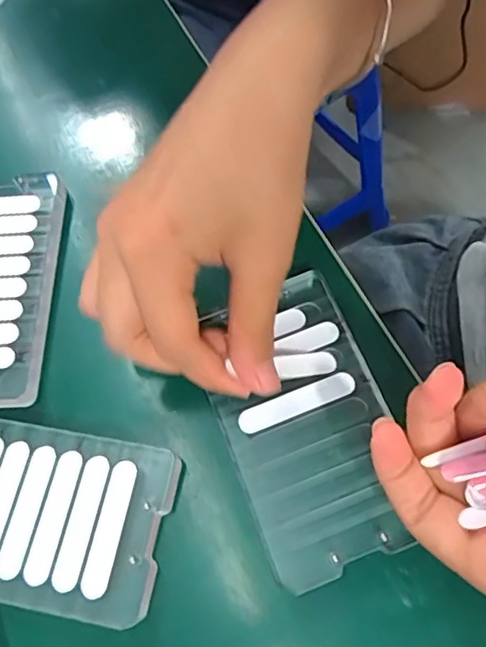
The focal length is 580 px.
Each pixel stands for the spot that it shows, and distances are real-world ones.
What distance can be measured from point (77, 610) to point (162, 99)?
0.286m

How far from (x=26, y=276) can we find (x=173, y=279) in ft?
0.391

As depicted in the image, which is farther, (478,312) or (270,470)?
(478,312)

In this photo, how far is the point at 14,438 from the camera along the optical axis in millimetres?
253

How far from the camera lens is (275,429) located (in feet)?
0.791

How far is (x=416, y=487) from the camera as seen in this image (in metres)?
0.199

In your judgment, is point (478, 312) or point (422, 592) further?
point (478, 312)

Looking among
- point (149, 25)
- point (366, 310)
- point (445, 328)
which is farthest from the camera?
point (445, 328)

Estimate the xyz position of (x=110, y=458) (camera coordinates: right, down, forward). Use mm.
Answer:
(-56, 57, 246)

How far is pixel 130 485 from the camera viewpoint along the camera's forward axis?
240 millimetres

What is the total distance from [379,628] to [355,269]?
299 mm

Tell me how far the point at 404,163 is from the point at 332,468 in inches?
36.53

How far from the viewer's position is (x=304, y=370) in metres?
0.244

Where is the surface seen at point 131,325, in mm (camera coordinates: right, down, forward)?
(-43, 1, 223)

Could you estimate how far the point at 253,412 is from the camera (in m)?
0.245

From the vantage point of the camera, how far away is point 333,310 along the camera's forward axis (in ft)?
0.850

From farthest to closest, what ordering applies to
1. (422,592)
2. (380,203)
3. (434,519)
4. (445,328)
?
(380,203)
(445,328)
(422,592)
(434,519)

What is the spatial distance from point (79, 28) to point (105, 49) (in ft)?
0.073

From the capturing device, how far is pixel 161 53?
36.7 centimetres

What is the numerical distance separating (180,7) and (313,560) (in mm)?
597

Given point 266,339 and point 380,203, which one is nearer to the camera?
point 266,339

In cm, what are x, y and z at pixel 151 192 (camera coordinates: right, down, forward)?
(-3.1, -4.4, 19.5)

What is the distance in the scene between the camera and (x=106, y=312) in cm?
22.2
